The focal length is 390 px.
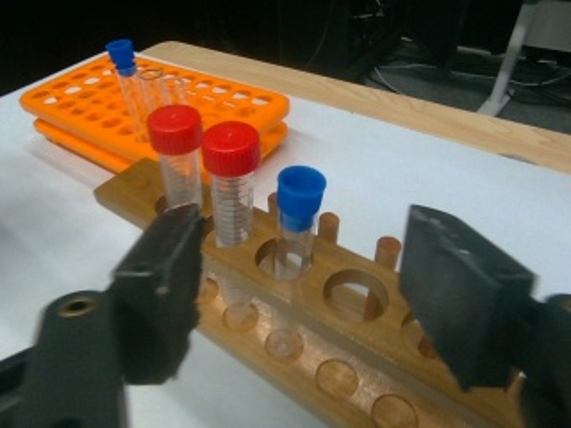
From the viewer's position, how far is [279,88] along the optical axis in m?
0.49

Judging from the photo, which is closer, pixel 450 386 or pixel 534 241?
pixel 450 386

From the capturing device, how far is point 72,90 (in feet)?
1.22

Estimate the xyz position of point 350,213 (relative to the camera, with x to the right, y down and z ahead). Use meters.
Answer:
(0.048, -0.001, 0.292)

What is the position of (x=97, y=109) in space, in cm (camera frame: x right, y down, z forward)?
(-16.5, -9.2, 33.0)

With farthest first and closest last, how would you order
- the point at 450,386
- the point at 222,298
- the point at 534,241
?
the point at 534,241 > the point at 222,298 > the point at 450,386

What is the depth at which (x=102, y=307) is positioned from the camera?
0.06m

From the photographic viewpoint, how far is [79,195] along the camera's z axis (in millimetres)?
321

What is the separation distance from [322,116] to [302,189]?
0.929 feet

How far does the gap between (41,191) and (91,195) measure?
0.05 meters

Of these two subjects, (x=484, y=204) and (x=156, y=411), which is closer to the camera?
(x=156, y=411)

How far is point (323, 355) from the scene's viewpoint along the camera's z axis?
19.6cm

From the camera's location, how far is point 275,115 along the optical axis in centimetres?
31.2

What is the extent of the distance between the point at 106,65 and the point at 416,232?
0.42 meters

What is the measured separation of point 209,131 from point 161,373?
0.09m

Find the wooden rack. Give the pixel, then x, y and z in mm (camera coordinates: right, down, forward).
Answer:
(314, 321), at (10, 37, 135)

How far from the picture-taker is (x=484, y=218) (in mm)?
283

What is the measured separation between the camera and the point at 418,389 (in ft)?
0.40
